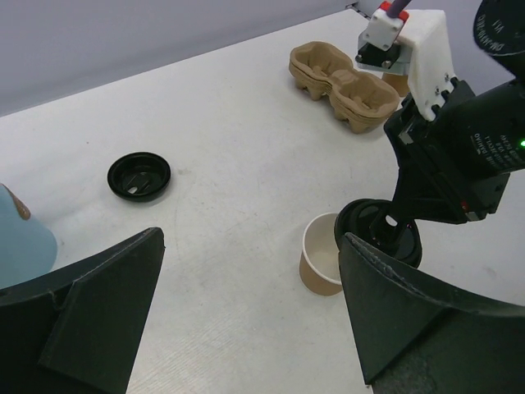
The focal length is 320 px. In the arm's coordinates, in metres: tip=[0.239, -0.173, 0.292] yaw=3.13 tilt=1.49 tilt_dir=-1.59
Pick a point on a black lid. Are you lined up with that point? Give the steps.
Black lid: pixel (139, 176)
Spot straight below the gripper: (236, 348)
Gap right in the picture ≈ -0.160 m
Gap up in the picture ≈ 0.234 m
Picture right, in the arm's axes = (cos(yaw), sin(yaw)) = (cos(3.13), sin(3.13)) = (-1.000, 0.012)
Picture up, in the arm's axes = (-sin(yaw), cos(yaw)) = (-0.012, -1.000)
Move = gap right × picture right + gap up × picture up = -0.160 × (-1.000, 0.012) + 0.234 × (-0.012, -1.000) = (0.157, -0.236) m
Goal = tip + move = (0.239, -0.173) + (0.157, -0.236) = (0.396, -0.409) m
Length of the move = √(0.157² + (-0.236)²) = 0.283 m
Lined up (within 0.02 m)? 0.283 ≥ 0.02, so no
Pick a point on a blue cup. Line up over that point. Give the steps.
Blue cup: pixel (28, 245)
Spot straight below the gripper: (236, 348)
Gap right in the picture ≈ -0.244 m
Gap up in the picture ≈ 0.089 m
Picture right, in the arm's axes = (cos(yaw), sin(yaw)) = (cos(3.13), sin(3.13)) = (-1.000, 0.012)
Picture up, in the arm's axes = (-sin(yaw), cos(yaw)) = (-0.012, -1.000)
Move = gap right × picture right + gap up × picture up = -0.244 × (-1.000, 0.012) + 0.089 × (-0.012, -1.000) = (0.243, -0.092) m
Goal = tip + move = (0.239, -0.173) + (0.243, -0.092) = (0.482, -0.265) m
Length of the move = √(0.243² + (-0.092)²) = 0.260 m
Lined up already (within 0.02 m)? 0.260 ≥ 0.02, so no
